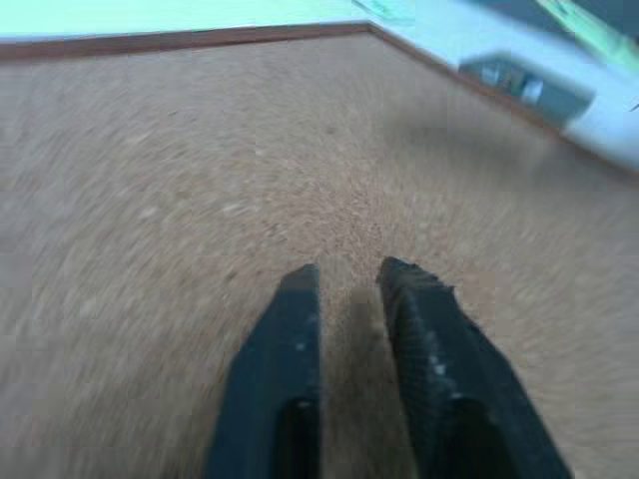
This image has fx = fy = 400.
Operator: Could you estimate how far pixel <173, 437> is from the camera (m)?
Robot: Estimated at 0.084 m.
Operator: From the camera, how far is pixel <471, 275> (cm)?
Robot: Pixel <471, 275> sits about 14.2 cm away.
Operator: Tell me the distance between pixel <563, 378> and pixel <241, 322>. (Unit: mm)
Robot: It comes to 100 mm.
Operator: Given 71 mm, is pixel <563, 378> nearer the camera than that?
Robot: No
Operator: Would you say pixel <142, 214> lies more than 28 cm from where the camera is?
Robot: No
